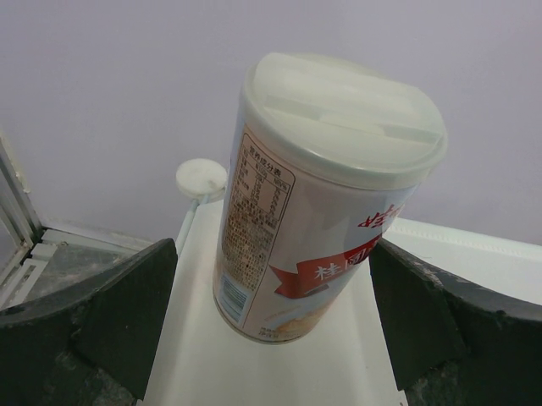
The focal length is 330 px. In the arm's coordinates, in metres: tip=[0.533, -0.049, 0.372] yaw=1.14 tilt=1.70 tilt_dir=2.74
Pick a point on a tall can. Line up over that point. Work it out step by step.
Tall can: pixel (337, 141)
Where the gripper would land: (271, 245)
Offset right in the image ≈ 0.005 m
Offset up in the image ≈ -0.023 m (measured parallel to the ground, though from here the point appears above the landing spot)
Image right, in the arm's axes = (cos(yaw), sin(yaw)) = (cos(1.14), sin(1.14)) = (0.418, 0.909)
Image up, in the arm's axes = (-sin(yaw), cos(yaw)) = (-0.909, 0.418)
Move = offset right × image right + offset up × image up = 0.005 × (0.418, 0.909) + (-0.023) × (-0.909, 0.418) = (0.023, -0.005) m
Goal = tip + move = (0.533, -0.049) + (0.023, -0.005) = (0.556, -0.054) m
Distance to move = √(0.023² + (-0.005)²) = 0.024 m
Already lined up (within 0.02 m)? 0.024 ≥ 0.02, so no
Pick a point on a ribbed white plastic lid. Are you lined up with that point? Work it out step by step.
Ribbed white plastic lid: pixel (354, 127)
Where the gripper would land: (271, 245)
Offset right in the image ≈ 0.011 m
Offset up in the image ≈ -0.016 m (measured parallel to the ground, though from here the point appears above the landing spot)
Image right, in the arm's axes = (cos(yaw), sin(yaw)) = (cos(1.14), sin(1.14)) = (0.418, 0.909)
Image up, in the arm's axes = (-sin(yaw), cos(yaw)) = (-0.909, 0.418)
Move = offset right × image right + offset up × image up = 0.011 × (0.418, 0.909) + (-0.016) × (-0.909, 0.418) = (0.019, 0.003) m
Goal = tip + move = (0.533, -0.049) + (0.019, 0.003) = (0.552, -0.046) m
Distance to move = √(0.019² + 0.003²) = 0.019 m
Lined up (within 0.02 m)? 0.019 < 0.02, so yes
